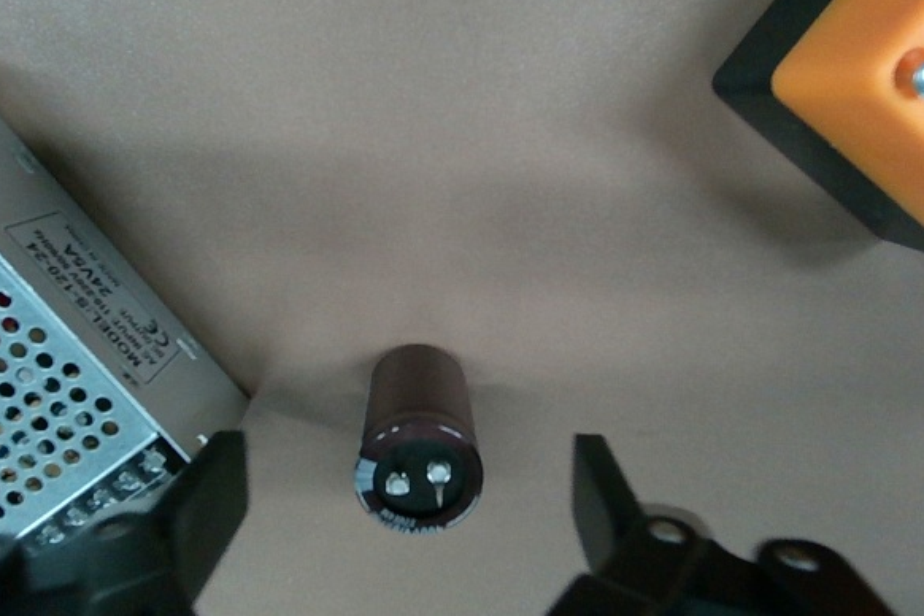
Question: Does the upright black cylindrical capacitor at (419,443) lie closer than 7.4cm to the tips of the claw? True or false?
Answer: True.

